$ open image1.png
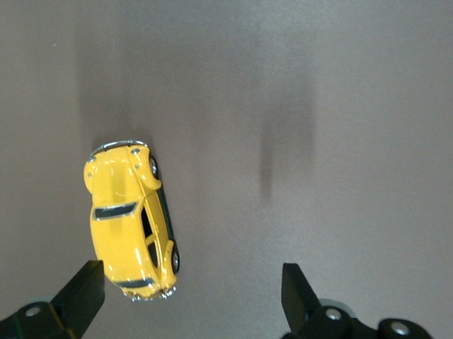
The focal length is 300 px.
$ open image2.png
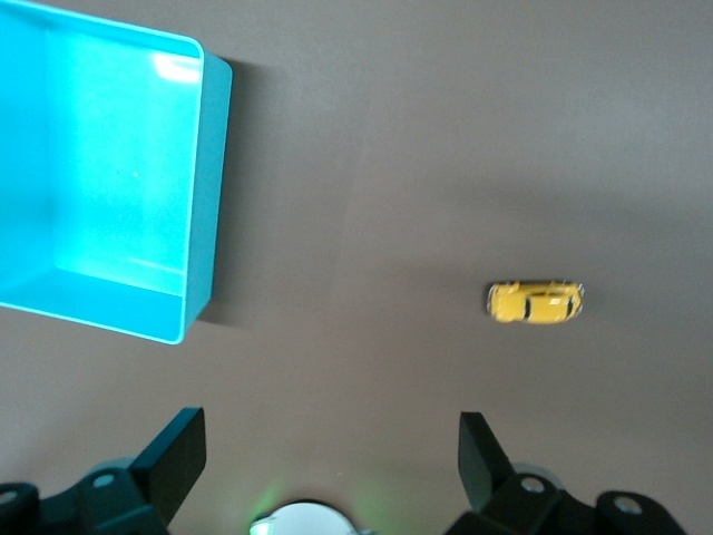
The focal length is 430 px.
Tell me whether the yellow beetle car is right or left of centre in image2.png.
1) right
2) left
1)
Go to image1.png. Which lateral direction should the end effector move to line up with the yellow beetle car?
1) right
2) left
2)
